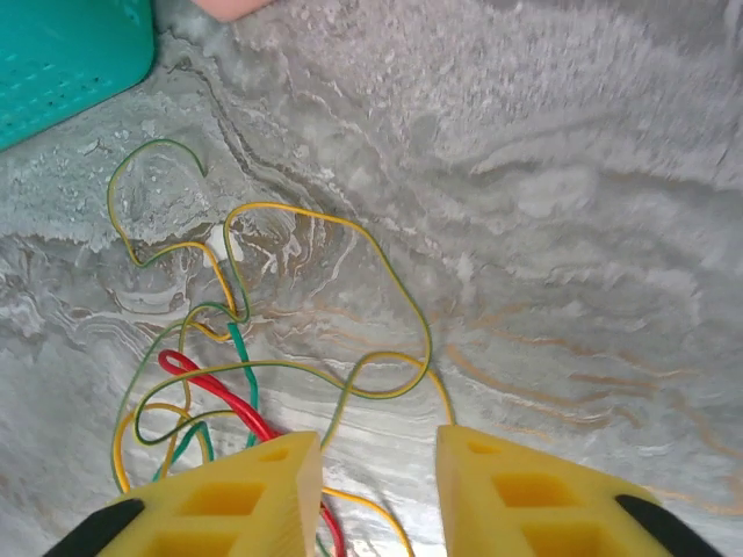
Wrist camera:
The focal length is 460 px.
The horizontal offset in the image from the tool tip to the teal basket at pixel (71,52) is 120 millimetres left.
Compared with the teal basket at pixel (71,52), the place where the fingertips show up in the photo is lower.
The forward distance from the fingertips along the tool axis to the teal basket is 129 millimetres.
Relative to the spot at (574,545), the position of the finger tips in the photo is higher.
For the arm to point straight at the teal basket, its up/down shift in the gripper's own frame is 77 millimetres up.
